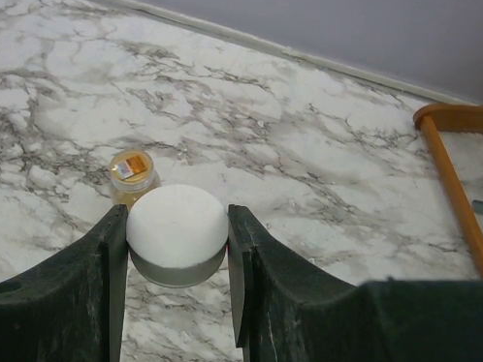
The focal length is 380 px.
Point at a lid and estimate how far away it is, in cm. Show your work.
Location: (132, 171)
Edge pixels: (111, 174), (153, 168)
Size in the image = √((153 - 111)² + (174 - 168)²) = 42 px
True size ≈ 3.8 cm
Depth = focal length · true size / size in the image = 380 · 3.8 / 42 = 34.4 cm
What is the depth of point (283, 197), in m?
0.441
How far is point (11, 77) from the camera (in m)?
0.539
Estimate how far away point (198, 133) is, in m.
0.493
